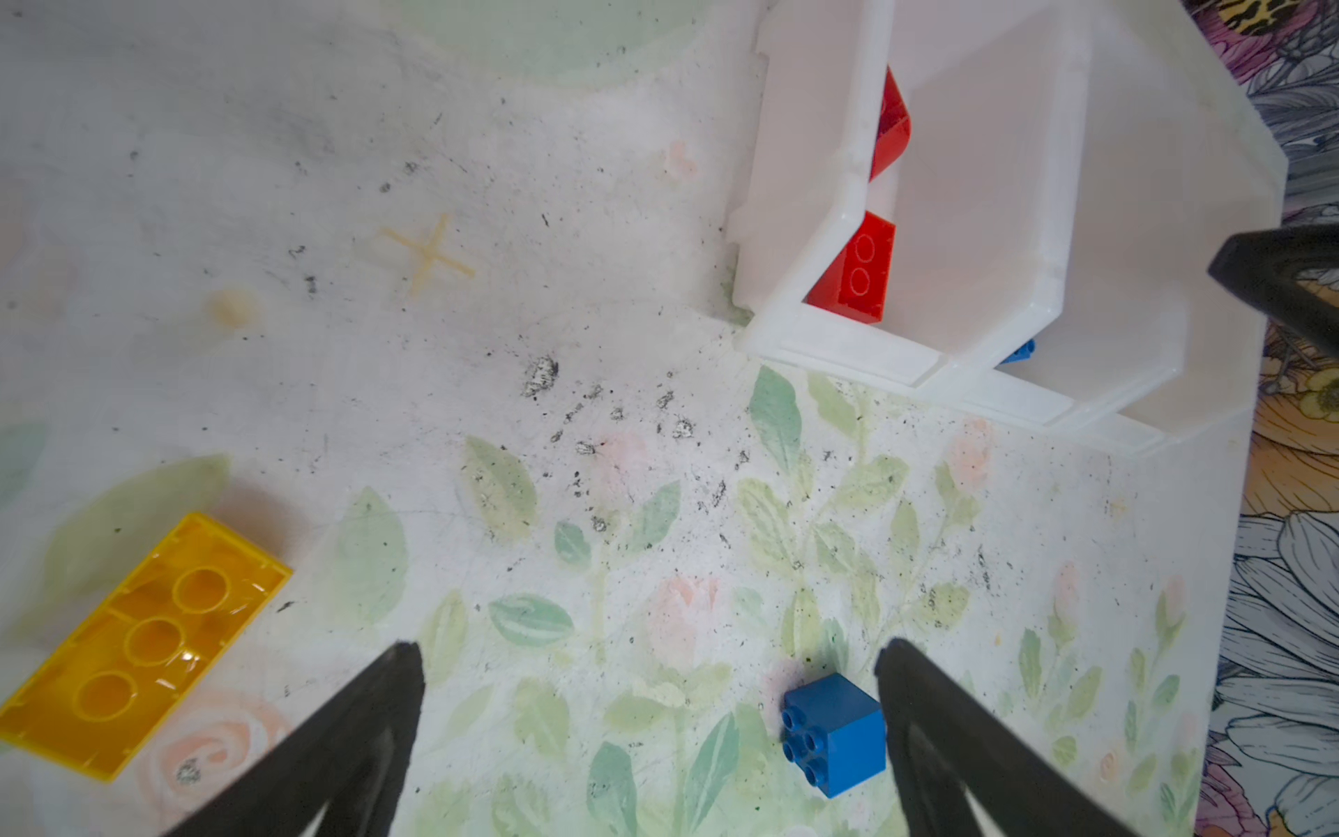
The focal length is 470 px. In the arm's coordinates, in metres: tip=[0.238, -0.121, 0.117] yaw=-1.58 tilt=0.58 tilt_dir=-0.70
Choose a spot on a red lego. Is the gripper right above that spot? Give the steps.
Red lego: pixel (848, 291)
Where the gripper would land: (553, 526)
Offset right in the image ~ 0.141 m
Offset up in the image ~ 0.097 m
Image right, in the arm's axes = (cos(yaw), sin(yaw)) = (cos(-1.58), sin(-1.58)) = (-0.009, -1.000)
Image up, in the arm's axes = (-sin(yaw), cos(yaw)) = (1.000, -0.009)
Move = offset right * image right + offset up * image up = 0.141 * (-0.009, -1.000) + 0.097 * (1.000, -0.009) = (0.096, -0.142) m
Target = tip + move = (0.238, -0.121) + (0.096, -0.142) = (0.334, -0.263) m
Distance to move = sqrt(0.096**2 + (-0.142)**2) = 0.171 m
Lined up (within 0.02 m)? 0.171 >= 0.02, so no
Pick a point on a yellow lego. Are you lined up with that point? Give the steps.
Yellow lego: pixel (100, 695)
Where the gripper would land: (553, 526)
Offset right in the image ~ -0.128 m
Offset up in the image ~ -0.024 m
Image right, in the arm's axes = (cos(yaw), sin(yaw)) = (cos(-1.58), sin(-1.58)) = (-0.009, -1.000)
Image up, in the arm's axes = (-sin(yaw), cos(yaw)) = (1.000, -0.009)
Move = offset right * image right + offset up * image up = -0.128 * (-0.009, -1.000) + (-0.024) * (1.000, -0.009) = (-0.023, 0.128) m
Target = tip + move = (0.238, -0.121) + (-0.023, 0.128) = (0.215, 0.007) m
Distance to move = sqrt((-0.023)**2 + 0.128**2) = 0.130 m
Lined up (within 0.02 m)? 0.130 >= 0.02, so no
